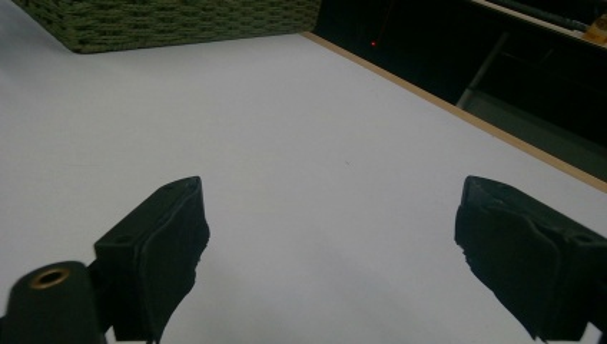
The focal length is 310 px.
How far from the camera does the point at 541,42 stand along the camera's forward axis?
901 mm

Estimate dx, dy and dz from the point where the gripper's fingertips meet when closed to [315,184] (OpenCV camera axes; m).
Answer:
(0.001, 0.003, 0.123)

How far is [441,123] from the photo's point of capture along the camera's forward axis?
38.2 cm

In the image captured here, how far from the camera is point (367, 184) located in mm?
251

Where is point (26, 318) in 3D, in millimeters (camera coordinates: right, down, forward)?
(-44, 24, 50)

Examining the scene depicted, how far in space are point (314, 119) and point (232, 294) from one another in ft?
0.648

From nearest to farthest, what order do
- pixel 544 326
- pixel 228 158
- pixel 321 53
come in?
pixel 544 326 < pixel 228 158 < pixel 321 53

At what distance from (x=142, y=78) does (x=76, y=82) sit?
2.03 inches

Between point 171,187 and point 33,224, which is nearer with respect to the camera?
point 171,187

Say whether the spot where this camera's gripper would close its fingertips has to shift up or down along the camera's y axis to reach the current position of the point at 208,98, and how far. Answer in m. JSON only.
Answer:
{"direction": "up", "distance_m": 0.075}

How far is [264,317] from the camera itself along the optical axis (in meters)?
0.150

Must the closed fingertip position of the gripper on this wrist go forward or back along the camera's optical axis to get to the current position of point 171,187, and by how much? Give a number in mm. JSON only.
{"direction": "back", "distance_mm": 28}

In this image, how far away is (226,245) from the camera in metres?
0.175

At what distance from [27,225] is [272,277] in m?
0.125

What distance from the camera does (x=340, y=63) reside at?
18.14 inches

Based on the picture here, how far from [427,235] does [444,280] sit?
36 millimetres

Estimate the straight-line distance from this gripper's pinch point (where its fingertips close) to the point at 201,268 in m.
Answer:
0.089

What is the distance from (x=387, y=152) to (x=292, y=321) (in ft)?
0.631

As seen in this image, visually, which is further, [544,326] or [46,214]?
[46,214]

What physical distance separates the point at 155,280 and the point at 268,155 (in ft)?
0.609

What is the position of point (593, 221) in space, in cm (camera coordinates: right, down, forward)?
(27.9, 4.8, 29.7)

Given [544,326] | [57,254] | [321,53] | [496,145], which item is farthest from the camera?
[321,53]

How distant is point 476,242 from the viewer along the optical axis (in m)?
0.086

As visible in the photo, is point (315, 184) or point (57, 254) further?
point (315, 184)

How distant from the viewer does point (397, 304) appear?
6.85 inches

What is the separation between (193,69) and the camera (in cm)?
32.8

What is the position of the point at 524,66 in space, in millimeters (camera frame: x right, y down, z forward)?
(1010, -478, 1406)
